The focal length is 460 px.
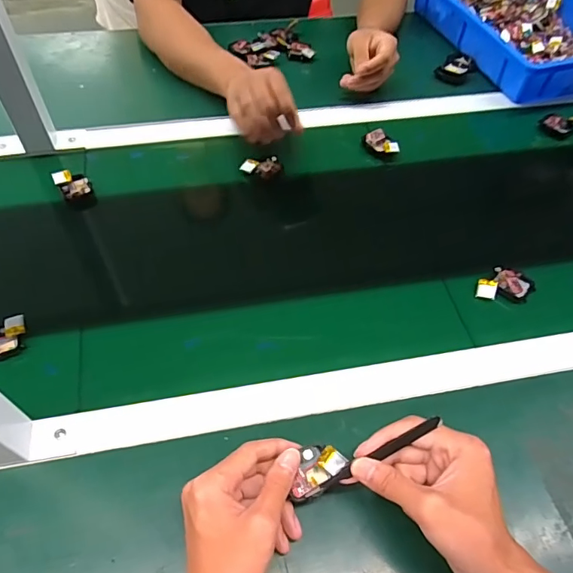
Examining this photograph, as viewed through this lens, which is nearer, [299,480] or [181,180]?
[299,480]

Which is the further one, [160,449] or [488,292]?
[488,292]

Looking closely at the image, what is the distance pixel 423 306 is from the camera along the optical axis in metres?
0.51

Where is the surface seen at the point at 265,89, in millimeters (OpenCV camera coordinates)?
(-27, -237, 597)

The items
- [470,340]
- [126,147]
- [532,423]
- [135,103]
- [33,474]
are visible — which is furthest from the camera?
[135,103]

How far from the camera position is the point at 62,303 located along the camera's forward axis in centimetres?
81.1

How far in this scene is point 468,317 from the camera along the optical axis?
20.09 inches

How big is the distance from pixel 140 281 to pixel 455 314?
0.65 meters

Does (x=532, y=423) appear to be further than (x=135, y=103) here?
No

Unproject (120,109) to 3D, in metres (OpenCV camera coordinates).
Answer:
(-0.260, -0.268, 0.741)

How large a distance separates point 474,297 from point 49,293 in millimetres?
682

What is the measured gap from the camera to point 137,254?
92.1 cm

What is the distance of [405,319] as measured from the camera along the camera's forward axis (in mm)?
492

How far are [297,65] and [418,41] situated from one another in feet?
0.77

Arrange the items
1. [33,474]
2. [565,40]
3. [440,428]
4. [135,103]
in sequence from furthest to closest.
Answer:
[565,40], [135,103], [33,474], [440,428]

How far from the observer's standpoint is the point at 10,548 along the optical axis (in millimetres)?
338

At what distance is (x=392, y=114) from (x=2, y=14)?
1.671 ft

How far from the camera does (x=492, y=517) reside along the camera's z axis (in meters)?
0.30

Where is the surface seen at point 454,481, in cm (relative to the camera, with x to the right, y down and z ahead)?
(11.8, 13.9, 31.1)

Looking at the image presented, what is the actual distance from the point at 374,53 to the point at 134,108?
0.37 meters

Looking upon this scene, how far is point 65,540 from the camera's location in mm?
344

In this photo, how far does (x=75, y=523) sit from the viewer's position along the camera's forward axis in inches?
13.85

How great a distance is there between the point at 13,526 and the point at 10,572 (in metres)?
0.04
